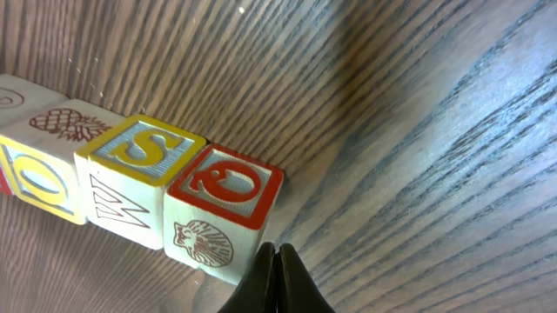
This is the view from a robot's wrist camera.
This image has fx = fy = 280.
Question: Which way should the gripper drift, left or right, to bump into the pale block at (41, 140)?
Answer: Left

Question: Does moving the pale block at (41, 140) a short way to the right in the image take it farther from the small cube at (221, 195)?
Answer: No

